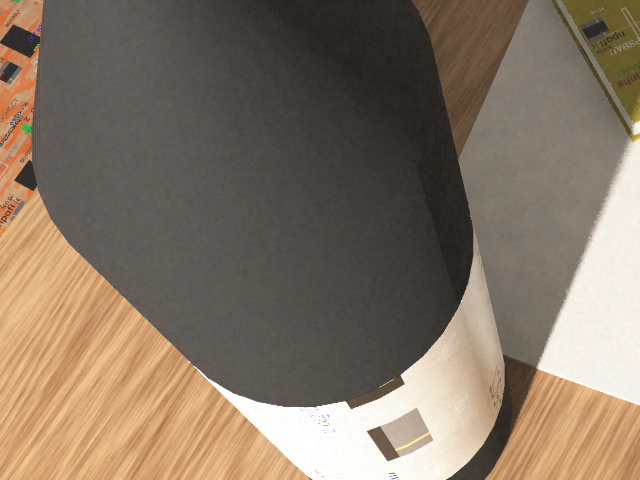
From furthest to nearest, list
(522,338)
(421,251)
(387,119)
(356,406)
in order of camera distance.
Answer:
1. (522,338)
2. (356,406)
3. (421,251)
4. (387,119)

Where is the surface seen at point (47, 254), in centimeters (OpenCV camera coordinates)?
(-12.3, 0.7, 51.0)

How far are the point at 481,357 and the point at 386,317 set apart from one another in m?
0.091

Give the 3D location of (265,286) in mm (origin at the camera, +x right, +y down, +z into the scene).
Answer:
(-10, 9, 217)

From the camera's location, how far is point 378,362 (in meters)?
0.271

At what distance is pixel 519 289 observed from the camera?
0.452 metres

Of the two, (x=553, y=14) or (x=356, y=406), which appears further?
(x=553, y=14)

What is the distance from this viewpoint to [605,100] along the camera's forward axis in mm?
478

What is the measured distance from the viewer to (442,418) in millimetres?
334

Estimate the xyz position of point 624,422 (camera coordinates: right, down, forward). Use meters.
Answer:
(0.114, 0.068, 0.424)

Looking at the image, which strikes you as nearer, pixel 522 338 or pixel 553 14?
pixel 522 338

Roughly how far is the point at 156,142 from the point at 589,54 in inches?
12.82

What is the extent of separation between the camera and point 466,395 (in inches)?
13.29

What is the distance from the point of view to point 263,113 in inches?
7.76

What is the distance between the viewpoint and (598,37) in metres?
0.473

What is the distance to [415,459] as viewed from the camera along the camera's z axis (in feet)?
1.152

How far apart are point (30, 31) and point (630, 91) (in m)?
1.432

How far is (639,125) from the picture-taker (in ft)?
1.514

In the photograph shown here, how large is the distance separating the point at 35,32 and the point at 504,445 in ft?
4.807

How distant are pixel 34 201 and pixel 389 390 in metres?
0.283

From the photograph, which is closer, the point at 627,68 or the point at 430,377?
the point at 430,377

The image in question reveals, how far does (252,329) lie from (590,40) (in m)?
0.288

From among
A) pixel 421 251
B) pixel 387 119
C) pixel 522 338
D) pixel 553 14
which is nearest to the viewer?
pixel 387 119
